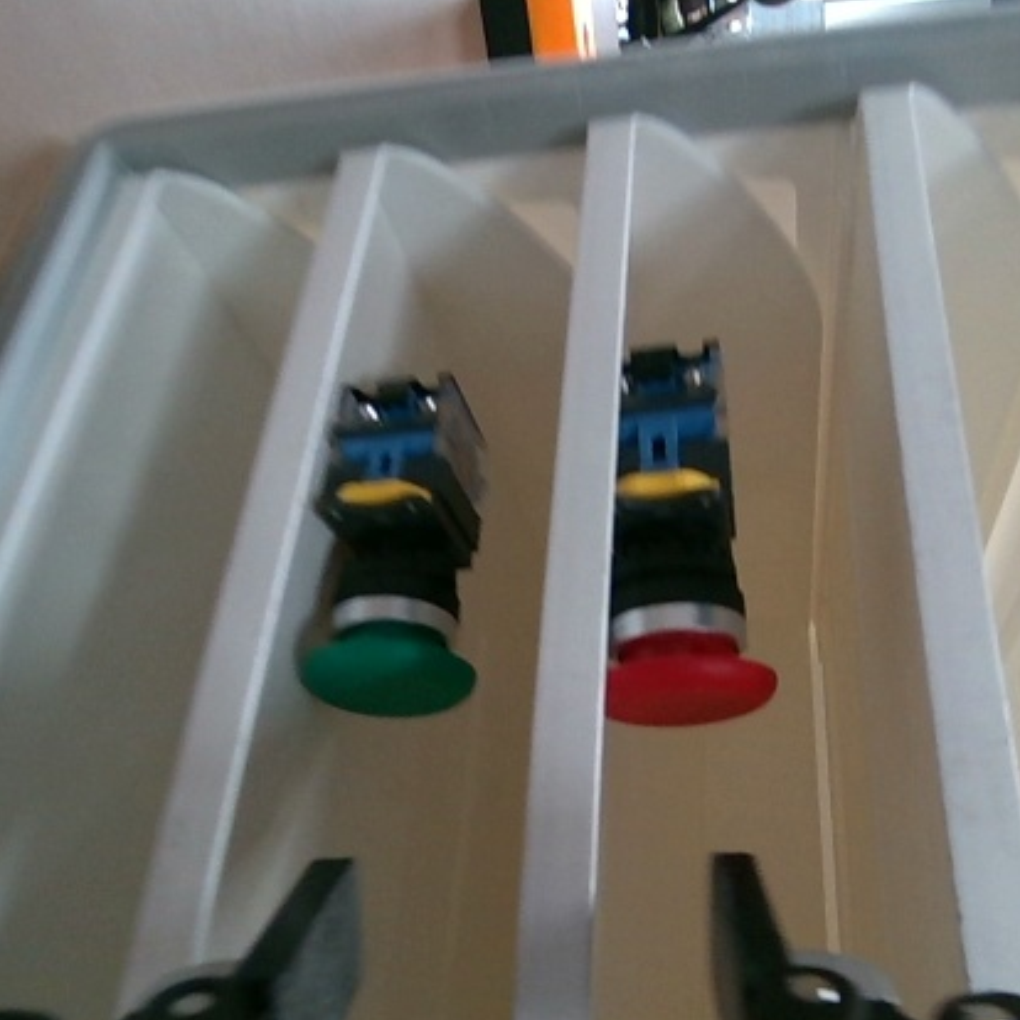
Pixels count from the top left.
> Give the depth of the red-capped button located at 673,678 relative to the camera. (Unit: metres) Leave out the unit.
0.183
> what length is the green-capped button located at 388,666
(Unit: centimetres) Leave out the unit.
3.5
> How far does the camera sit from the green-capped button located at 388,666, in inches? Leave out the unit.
7.9
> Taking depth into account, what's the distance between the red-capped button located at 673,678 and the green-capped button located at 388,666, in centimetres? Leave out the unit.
6.1
